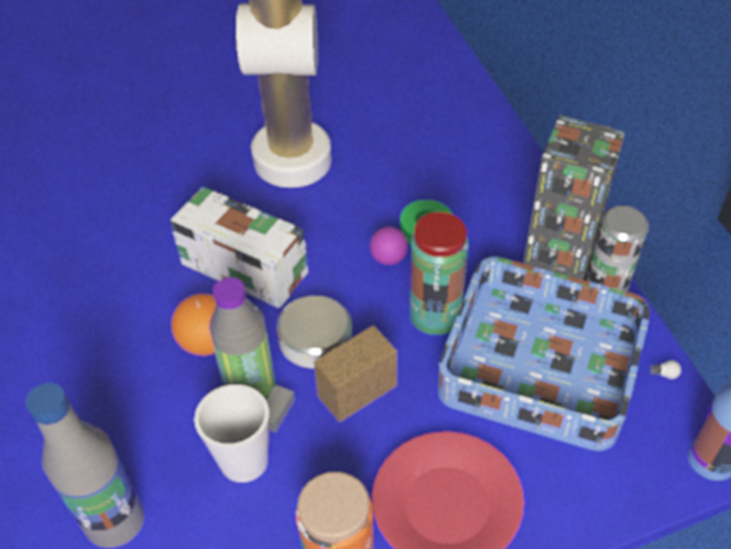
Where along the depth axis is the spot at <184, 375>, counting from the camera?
41 in
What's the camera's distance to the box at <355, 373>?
38 in
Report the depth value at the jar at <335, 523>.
32 in
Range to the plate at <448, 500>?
37 in
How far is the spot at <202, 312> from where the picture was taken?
40 in
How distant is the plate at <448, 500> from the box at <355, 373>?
7 in
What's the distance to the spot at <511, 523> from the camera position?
35 in
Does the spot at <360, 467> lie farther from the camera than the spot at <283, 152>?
No
